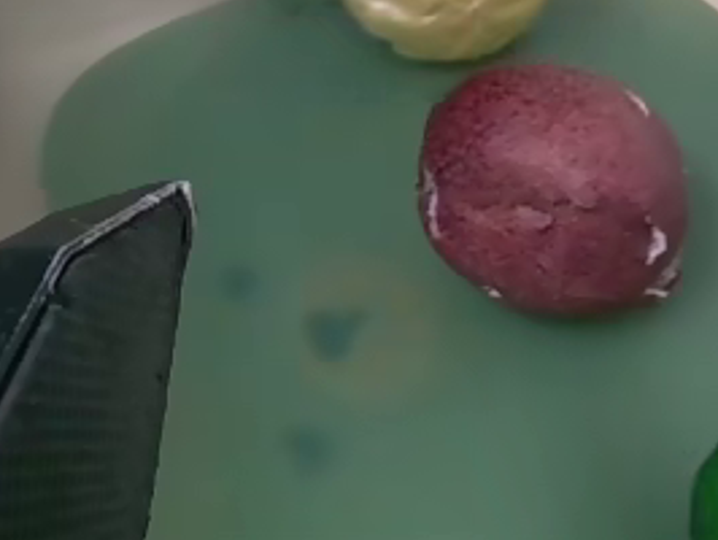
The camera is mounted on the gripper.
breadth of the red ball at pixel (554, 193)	58 millimeters
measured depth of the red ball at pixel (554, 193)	219 millimeters
